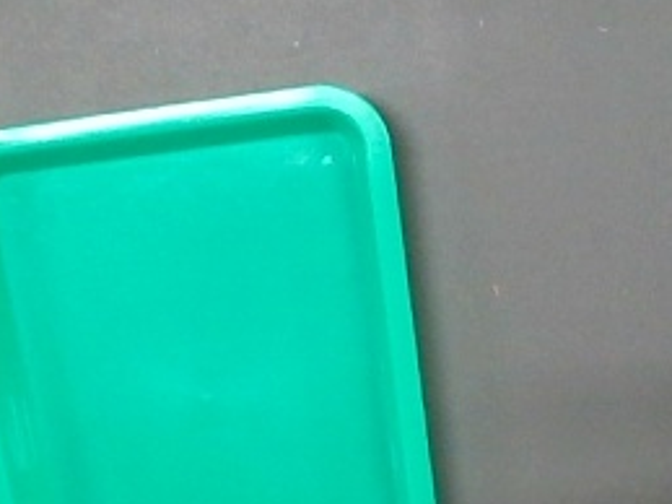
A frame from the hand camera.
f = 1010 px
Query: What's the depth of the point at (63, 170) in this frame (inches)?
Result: Approx. 23.6 inches
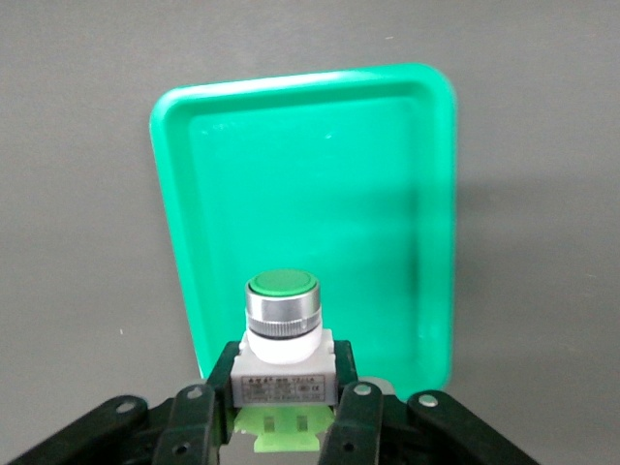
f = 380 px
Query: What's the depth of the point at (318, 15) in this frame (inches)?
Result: Approx. 12.5 inches
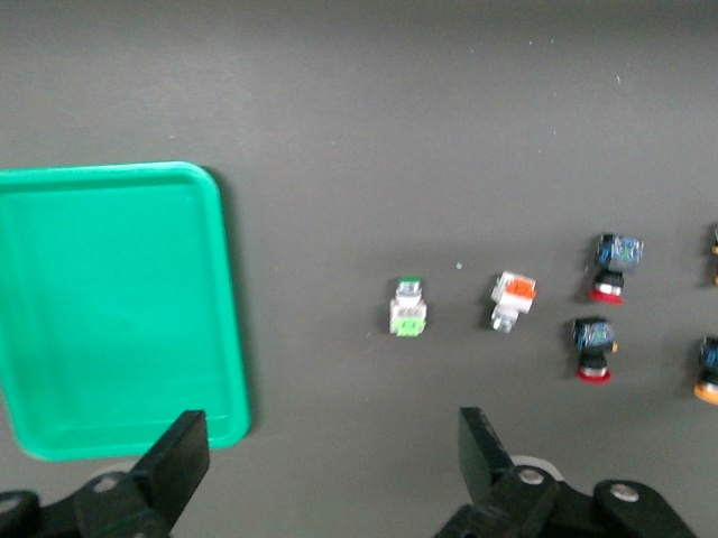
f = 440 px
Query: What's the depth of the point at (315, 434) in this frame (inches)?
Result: Approx. 21.7 inches
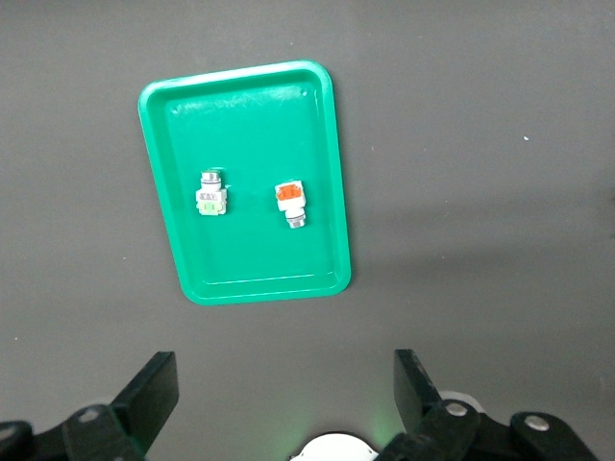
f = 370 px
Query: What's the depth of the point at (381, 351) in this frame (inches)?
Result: Approx. 24.5 inches
